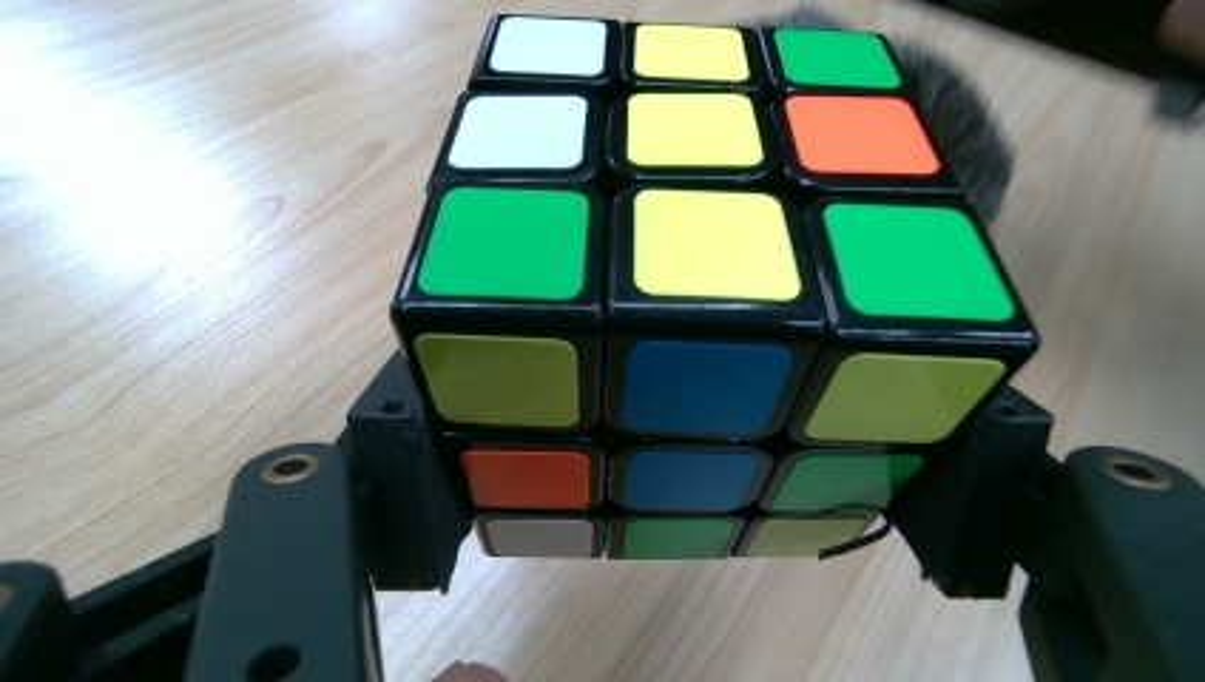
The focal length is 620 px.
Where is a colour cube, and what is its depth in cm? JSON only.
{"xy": [714, 325], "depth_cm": 5.5}
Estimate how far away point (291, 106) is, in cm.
26.9
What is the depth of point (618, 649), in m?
0.144
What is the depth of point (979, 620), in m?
0.156
